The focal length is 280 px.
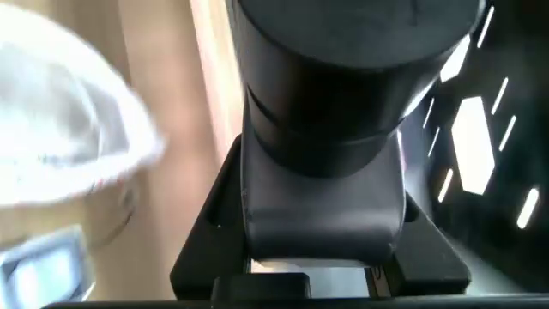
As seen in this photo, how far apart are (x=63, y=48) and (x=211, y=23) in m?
0.258

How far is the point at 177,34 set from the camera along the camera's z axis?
24.45 inches

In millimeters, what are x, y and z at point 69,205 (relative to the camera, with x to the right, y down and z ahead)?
(-295, 80, 406)

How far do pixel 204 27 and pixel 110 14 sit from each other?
0.678 feet

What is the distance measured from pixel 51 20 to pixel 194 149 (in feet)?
1.031

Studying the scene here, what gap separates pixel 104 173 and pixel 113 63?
0.811ft

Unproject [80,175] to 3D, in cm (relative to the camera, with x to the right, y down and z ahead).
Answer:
(-28.3, 3.6, 41.0)

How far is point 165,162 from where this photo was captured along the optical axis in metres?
0.612

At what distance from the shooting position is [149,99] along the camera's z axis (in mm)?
619

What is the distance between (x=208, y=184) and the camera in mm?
594

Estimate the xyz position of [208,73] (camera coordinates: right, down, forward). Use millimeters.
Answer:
(-126, -151, 546)

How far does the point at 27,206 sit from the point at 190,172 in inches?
11.19

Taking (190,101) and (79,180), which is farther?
(190,101)

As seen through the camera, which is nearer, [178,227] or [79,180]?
[79,180]

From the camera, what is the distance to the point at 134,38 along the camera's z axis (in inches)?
24.86

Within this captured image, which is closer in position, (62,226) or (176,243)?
(62,226)

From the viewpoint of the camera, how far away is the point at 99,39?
53.1 cm

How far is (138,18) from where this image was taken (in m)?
0.634

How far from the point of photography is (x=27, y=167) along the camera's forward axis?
1.168 ft

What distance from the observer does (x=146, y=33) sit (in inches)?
24.77

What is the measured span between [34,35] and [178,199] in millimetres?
367
